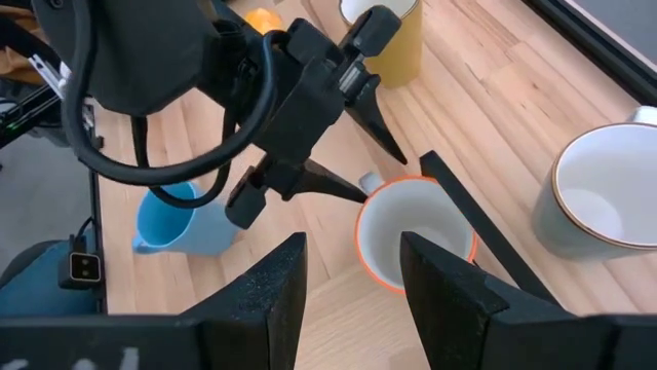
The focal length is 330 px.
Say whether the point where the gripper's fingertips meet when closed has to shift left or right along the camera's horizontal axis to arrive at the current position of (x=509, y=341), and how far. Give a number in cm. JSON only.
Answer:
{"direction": "right", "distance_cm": 2.0}

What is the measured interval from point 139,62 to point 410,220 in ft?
0.638

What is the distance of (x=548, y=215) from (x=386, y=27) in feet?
0.673

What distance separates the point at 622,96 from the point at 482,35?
17.6 cm

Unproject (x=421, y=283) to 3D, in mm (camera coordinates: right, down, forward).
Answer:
(25, 25, 89)

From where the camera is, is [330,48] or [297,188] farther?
[297,188]

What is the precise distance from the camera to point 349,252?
1.319 ft

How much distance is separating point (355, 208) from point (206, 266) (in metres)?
0.222

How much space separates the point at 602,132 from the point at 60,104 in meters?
0.926

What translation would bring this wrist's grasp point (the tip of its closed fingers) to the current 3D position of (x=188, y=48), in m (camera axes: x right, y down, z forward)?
(-0.069, -0.078, 0.031)

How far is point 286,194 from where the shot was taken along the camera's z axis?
0.239 m

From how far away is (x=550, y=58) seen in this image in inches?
15.97

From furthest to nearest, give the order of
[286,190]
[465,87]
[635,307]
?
[465,87], [635,307], [286,190]

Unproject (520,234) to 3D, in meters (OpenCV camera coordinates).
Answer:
(0.205, 0.048, 0.349)

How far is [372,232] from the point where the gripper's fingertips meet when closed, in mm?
144

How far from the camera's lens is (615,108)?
362mm

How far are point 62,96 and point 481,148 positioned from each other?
727 mm

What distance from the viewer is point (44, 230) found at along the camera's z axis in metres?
1.865

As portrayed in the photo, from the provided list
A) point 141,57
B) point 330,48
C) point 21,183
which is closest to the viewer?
point 141,57

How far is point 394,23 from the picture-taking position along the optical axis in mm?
216

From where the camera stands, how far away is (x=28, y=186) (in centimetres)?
207.1

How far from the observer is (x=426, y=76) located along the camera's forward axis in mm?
454

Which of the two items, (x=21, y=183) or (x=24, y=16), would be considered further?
(x=21, y=183)

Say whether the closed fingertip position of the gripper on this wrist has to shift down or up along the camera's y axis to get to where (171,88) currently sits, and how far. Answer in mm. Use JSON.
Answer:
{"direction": "up", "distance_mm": 62}

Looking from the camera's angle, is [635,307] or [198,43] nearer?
[198,43]

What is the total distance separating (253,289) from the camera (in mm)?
67

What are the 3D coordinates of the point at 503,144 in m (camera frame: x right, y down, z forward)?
(0.207, -0.052, 0.388)
